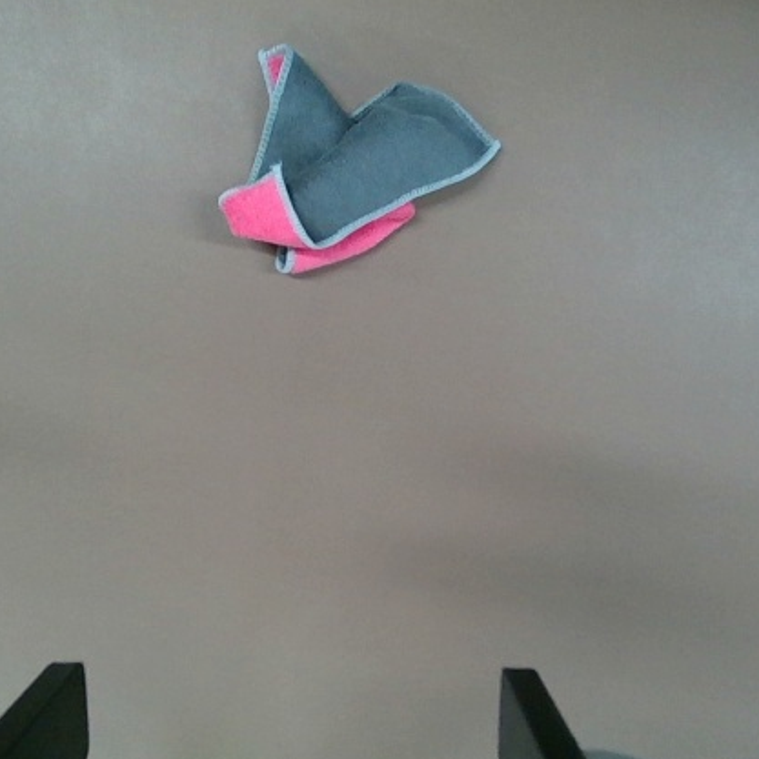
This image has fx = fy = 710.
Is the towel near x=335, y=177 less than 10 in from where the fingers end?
no
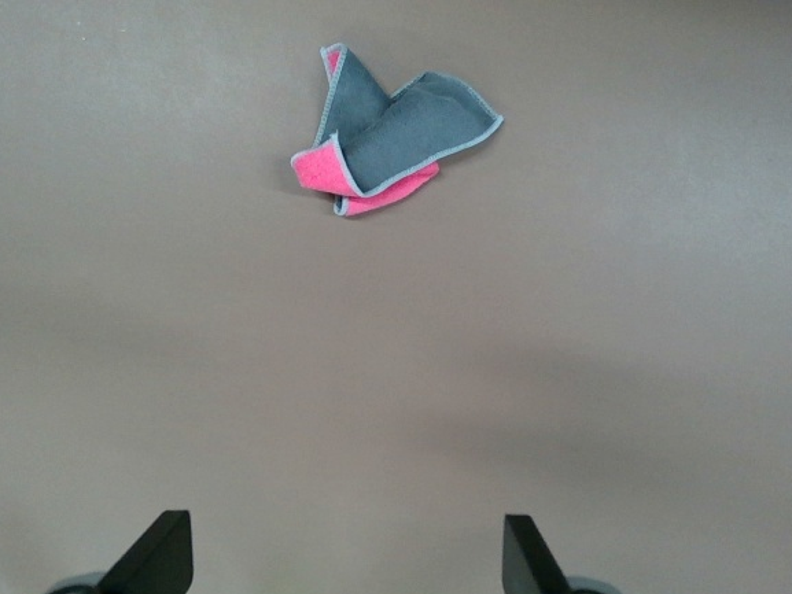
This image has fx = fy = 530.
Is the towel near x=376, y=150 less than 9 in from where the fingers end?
no
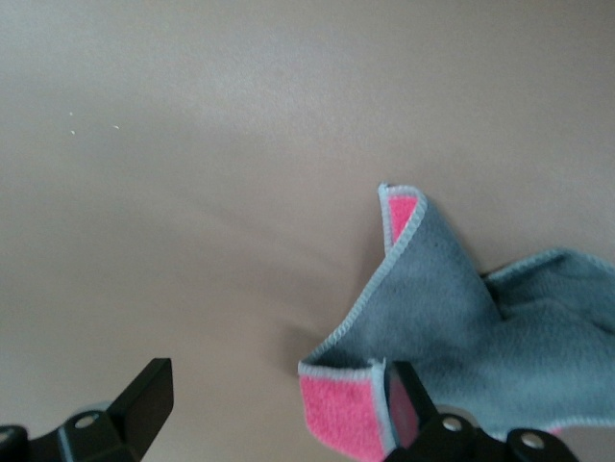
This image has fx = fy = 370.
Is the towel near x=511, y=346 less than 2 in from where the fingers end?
no
